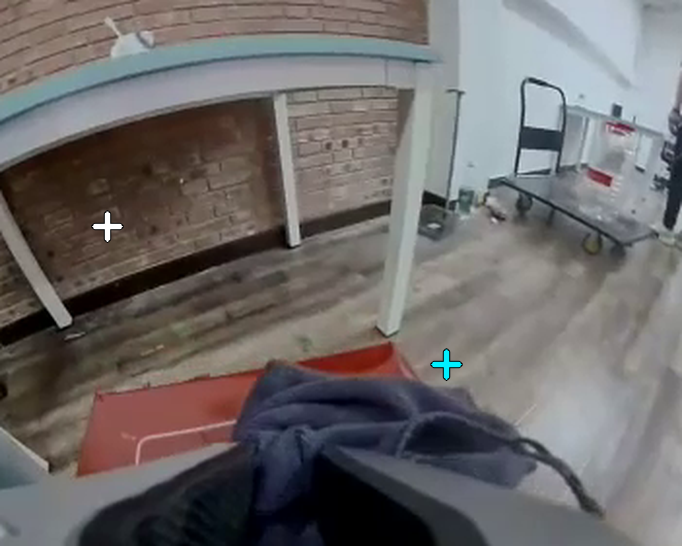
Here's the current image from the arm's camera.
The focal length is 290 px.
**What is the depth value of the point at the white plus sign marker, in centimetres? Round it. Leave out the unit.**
93

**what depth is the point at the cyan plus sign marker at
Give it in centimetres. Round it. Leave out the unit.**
84

